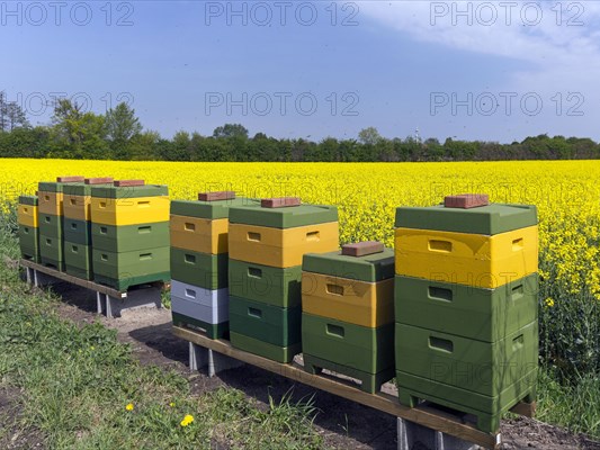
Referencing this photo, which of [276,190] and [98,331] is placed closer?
[98,331]

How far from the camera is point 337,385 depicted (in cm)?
444

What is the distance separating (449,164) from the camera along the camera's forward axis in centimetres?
3068

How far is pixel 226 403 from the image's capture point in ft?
16.6

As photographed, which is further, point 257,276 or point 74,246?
point 74,246

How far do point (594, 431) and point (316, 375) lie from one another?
89.1 inches

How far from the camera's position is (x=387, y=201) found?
11.5m

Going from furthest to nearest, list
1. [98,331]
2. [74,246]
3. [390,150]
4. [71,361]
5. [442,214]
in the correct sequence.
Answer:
[390,150], [74,246], [98,331], [71,361], [442,214]

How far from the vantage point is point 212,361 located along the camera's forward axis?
5.76m

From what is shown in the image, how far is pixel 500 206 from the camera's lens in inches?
164

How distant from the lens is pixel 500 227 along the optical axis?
3.56 meters

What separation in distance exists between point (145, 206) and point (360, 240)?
3.45m

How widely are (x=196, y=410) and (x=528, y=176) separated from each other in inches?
774

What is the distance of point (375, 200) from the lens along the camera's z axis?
1236 centimetres

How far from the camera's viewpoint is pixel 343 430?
4.62m

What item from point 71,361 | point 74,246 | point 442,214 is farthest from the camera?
point 74,246

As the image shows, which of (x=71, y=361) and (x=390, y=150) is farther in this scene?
(x=390, y=150)

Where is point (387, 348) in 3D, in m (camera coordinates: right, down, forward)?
(0.69, 0.97, 4.29)

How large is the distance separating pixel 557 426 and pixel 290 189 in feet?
44.8

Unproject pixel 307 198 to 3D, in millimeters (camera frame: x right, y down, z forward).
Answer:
(199, -662, 13750)

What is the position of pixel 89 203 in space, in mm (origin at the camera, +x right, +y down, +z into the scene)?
(-3089, -323, 8159)

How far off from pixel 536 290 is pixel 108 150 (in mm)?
47753

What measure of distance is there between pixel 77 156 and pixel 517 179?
125 feet
